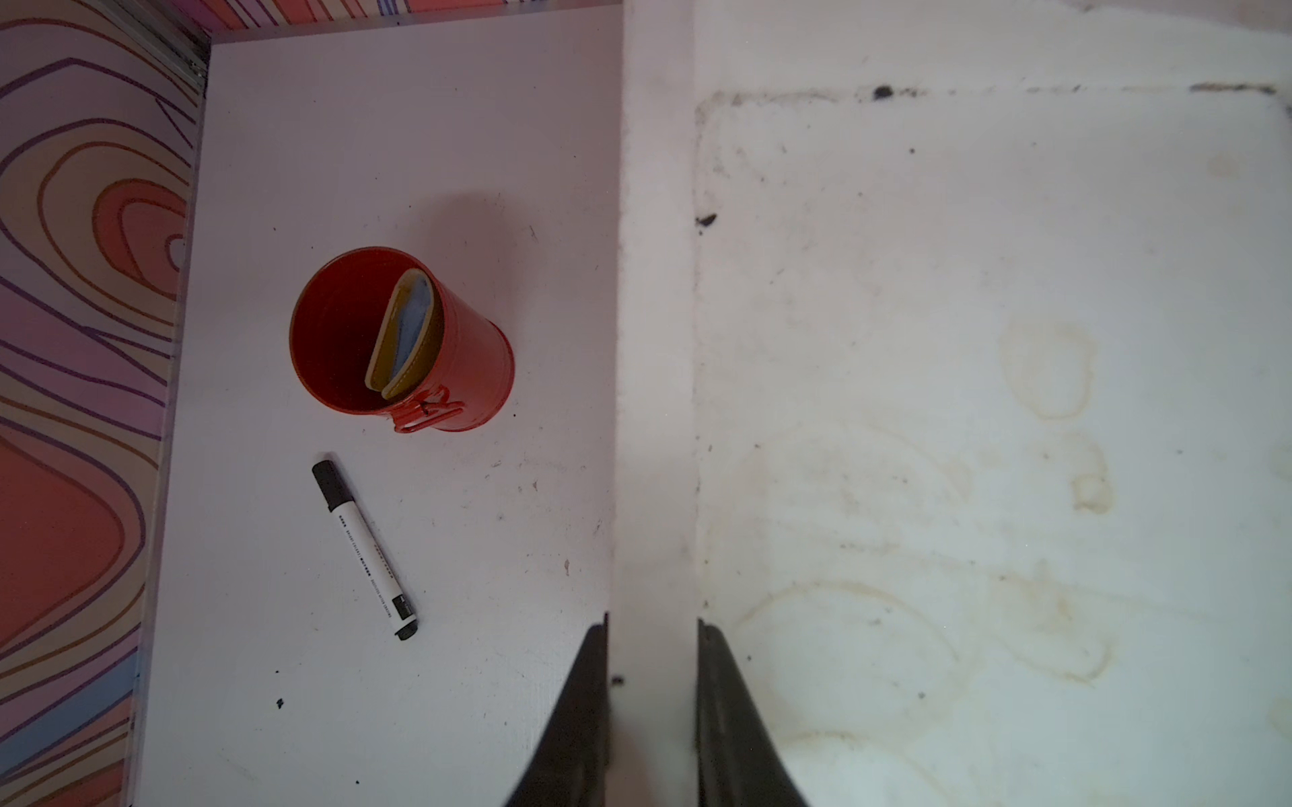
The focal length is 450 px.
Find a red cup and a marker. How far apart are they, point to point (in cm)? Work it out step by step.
Red cup: pixel (459, 396), depth ≈ 29.5 cm
Marker: pixel (334, 489), depth ≈ 35.7 cm
Gap in the image plane ≈ 14.3 cm
Depth gap = 35.7 − 29.5 = 6.2 cm
Distance = √(gap in the image plane² + depth gap²) = √(14.3² + 6.2²) = 15.6 cm
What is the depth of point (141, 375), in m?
0.41
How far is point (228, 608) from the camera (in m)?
0.36
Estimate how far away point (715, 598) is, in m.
0.12
